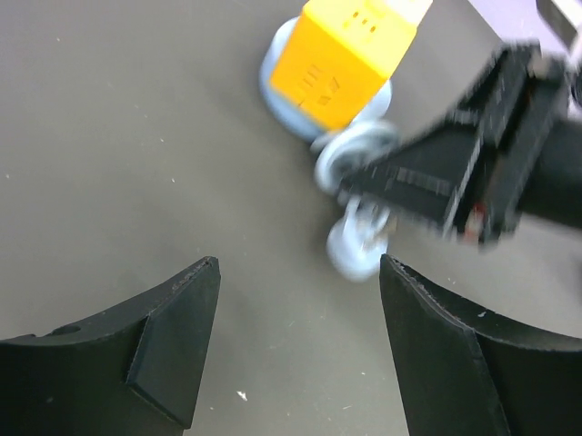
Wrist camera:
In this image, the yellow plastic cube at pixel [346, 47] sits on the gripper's right.
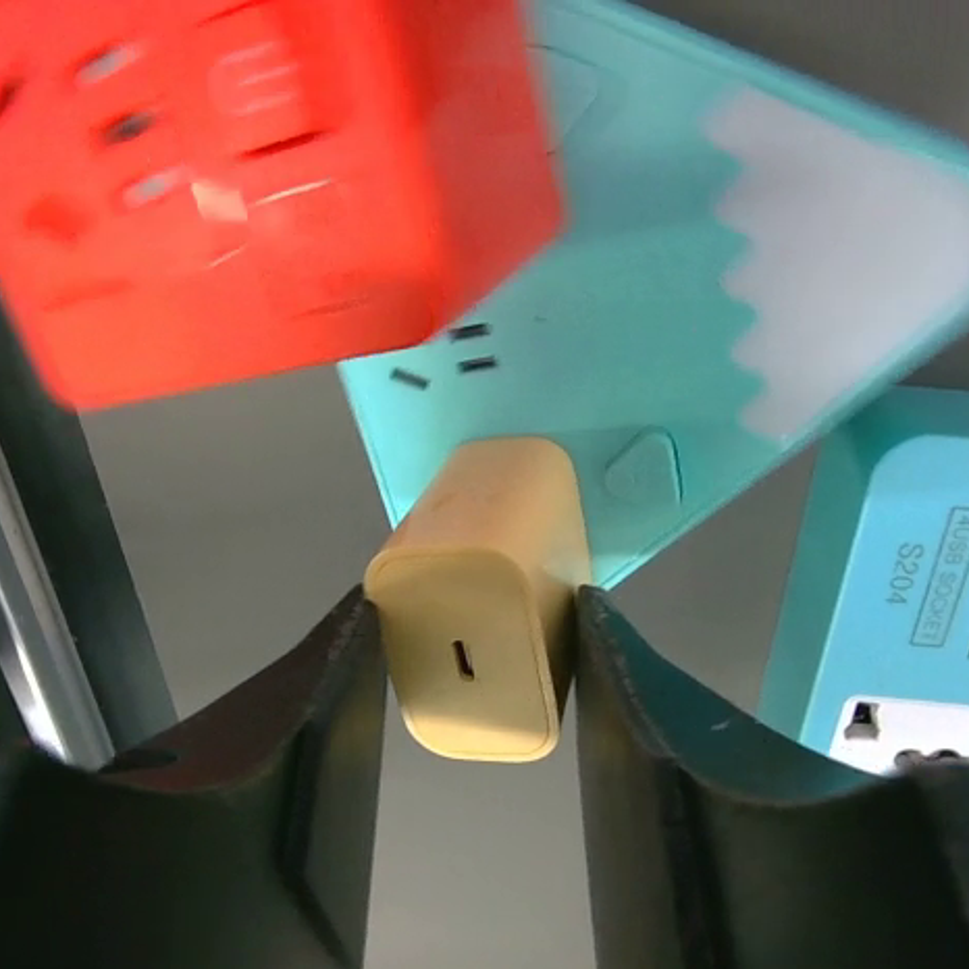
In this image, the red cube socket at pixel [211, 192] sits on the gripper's left.
